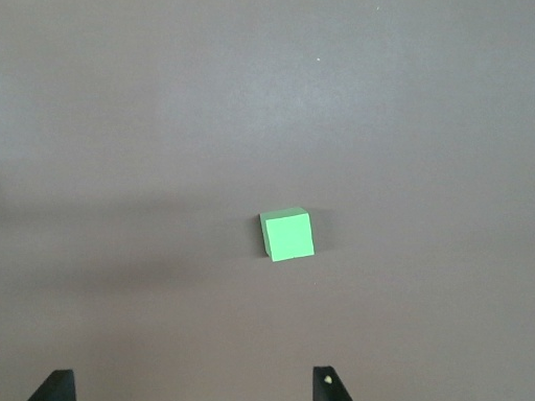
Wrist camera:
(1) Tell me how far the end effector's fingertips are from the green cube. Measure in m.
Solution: approximately 0.402 meters
